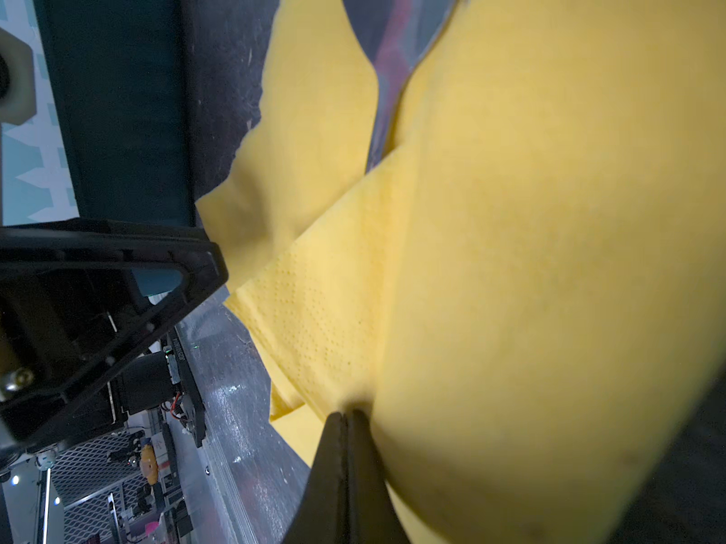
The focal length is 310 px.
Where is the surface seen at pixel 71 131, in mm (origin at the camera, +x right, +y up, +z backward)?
(-159, 72, -155)

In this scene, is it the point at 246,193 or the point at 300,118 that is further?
the point at 246,193

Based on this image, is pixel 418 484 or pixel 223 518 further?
pixel 223 518

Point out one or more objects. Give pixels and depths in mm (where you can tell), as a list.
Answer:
- napkin (532,236)
- dark blue tray (127,118): 172 mm

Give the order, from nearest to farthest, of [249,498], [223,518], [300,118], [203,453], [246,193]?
[300,118] < [246,193] < [249,498] < [223,518] < [203,453]

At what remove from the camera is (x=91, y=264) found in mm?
94

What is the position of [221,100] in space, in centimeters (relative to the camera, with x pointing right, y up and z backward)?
(-7.1, 8.1, -14.7)

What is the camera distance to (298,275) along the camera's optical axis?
86mm

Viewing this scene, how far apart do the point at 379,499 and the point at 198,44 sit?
0.210 m

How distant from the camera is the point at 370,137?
69 mm

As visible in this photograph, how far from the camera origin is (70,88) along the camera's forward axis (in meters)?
0.148

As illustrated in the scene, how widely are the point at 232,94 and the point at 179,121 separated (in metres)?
0.086

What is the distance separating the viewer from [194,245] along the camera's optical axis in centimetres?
10.6

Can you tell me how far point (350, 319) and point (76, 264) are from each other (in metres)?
0.090

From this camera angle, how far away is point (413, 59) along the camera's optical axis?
57mm

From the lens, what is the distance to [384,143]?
0.066m

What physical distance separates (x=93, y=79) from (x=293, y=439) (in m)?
0.202

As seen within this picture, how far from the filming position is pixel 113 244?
0.097 m
